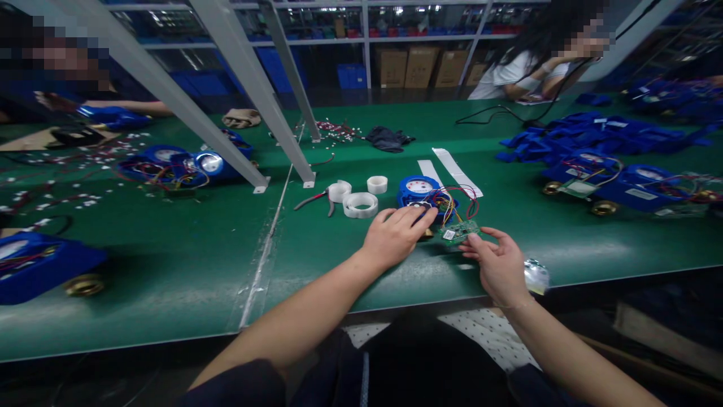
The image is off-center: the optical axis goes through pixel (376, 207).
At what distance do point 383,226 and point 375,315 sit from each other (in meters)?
0.32

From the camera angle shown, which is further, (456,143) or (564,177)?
(456,143)

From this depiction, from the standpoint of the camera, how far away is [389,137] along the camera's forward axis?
2.095 ft

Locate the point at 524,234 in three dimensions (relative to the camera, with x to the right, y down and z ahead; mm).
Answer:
(338, 83, 402)

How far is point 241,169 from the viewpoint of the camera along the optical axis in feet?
1.44

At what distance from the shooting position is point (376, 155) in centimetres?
62.9

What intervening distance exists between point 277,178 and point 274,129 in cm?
23.8

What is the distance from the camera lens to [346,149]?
65.7cm

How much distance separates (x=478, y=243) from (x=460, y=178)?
0.32 m

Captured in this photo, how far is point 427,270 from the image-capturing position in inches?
13.26

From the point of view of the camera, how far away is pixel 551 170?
18.24 inches

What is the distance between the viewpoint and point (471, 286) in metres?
0.34

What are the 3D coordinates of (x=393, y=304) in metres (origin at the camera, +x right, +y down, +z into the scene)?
(0.028, 0.219, 0.299)

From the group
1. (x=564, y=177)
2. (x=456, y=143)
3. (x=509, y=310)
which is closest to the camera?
(x=509, y=310)

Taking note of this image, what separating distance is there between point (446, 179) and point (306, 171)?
16.04 inches

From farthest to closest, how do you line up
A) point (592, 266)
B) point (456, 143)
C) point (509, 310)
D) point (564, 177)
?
1. point (456, 143)
2. point (564, 177)
3. point (592, 266)
4. point (509, 310)

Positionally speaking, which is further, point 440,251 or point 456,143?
point 456,143

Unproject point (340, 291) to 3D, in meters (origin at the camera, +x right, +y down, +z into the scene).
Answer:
(-0.054, 0.164, 0.257)

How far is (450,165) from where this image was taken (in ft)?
1.90

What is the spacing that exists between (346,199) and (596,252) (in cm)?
55.1

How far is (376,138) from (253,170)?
17.12 inches

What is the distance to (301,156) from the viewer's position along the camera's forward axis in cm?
44.9
